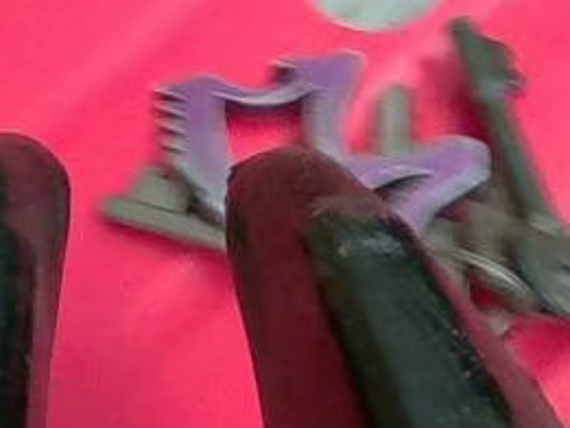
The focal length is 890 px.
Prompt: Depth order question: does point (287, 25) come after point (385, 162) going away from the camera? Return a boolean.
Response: True

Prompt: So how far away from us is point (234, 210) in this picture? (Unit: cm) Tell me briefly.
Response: Around 10.4 cm.

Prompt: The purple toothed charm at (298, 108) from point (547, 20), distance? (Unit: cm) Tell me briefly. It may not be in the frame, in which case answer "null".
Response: 5.2 cm

